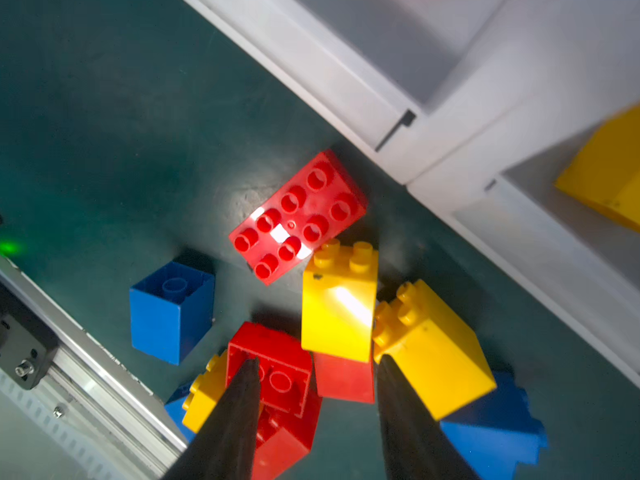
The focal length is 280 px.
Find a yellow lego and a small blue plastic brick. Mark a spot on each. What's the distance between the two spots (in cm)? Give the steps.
Yellow lego: at (432, 345), depth ≈ 11.6 cm
Small blue plastic brick: at (172, 298), depth ≈ 15.2 cm
Gap across the image ≈ 12.8 cm
Depth gap = 15.2 − 11.6 = 3.6 cm
Total distance = √(gap across the image² + depth gap²) = √(12.8² + 3.6²) = 13.3 cm
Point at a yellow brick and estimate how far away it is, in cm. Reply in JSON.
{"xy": [208, 388], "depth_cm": 16.2}
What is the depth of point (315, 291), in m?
0.124
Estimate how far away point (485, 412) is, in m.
0.127
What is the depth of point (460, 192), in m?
0.089
